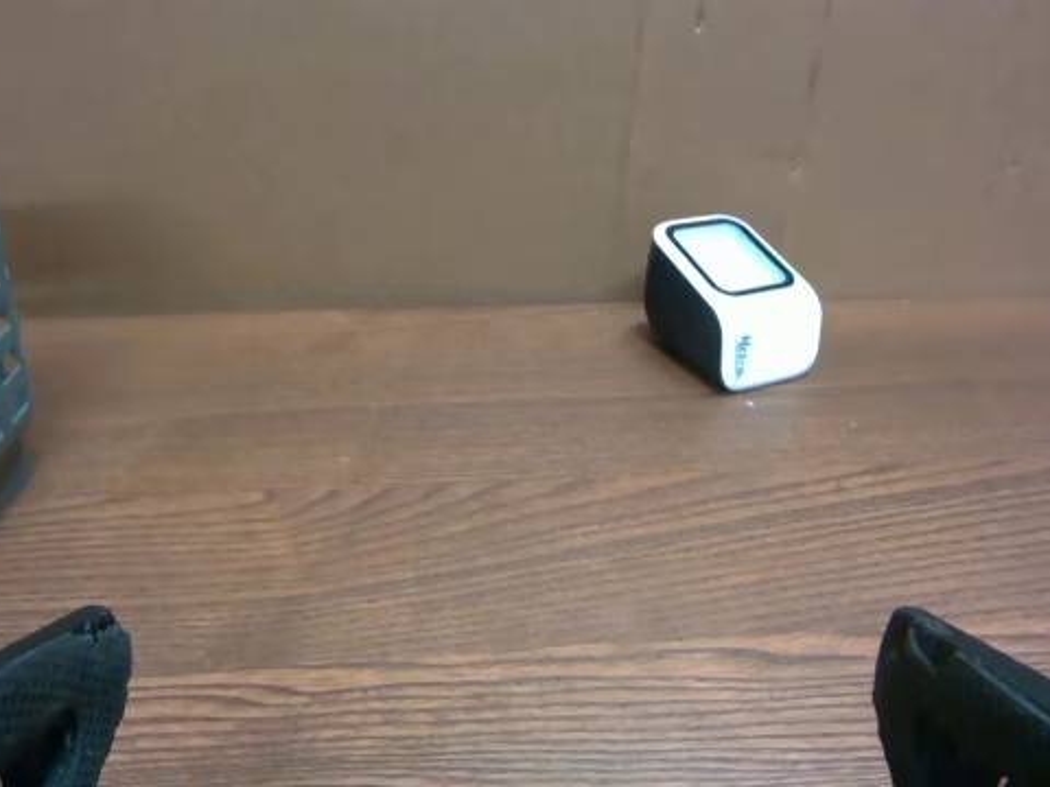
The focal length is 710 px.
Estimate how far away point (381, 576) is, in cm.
34.1
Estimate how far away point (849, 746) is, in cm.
26.7
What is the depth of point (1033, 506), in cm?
39.2
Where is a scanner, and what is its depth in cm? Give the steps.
Pixel: (731, 300)
Edges: (652, 237), (799, 375)
Apparent size = sqrt((799 - 652)^2 + (375 - 237)^2) = 202 px
Actual size: about 14.4 cm
Depth = focal length * actual size / apparent size = 710 * 14.4 / 202 = 50.6 cm
